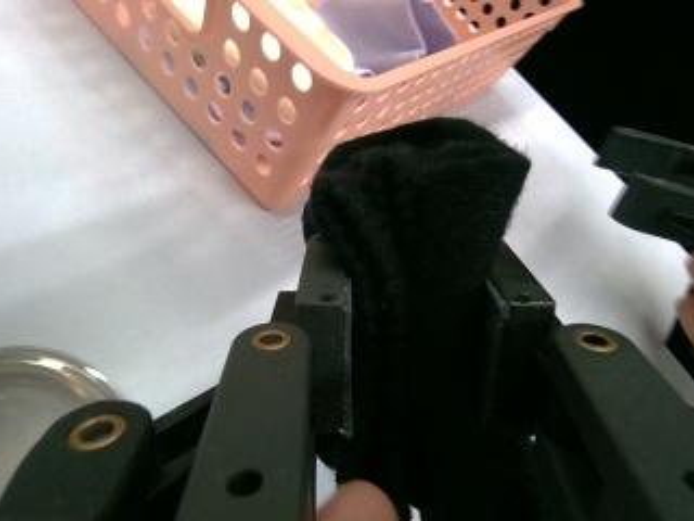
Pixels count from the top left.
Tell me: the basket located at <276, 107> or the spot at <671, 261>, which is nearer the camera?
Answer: the basket located at <276, 107>
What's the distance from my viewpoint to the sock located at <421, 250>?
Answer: around 8.3 cm
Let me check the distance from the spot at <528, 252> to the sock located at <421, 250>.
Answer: around 23.0 cm
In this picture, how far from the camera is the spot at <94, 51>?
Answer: around 21.4 cm
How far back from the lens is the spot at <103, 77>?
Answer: around 20.9 cm
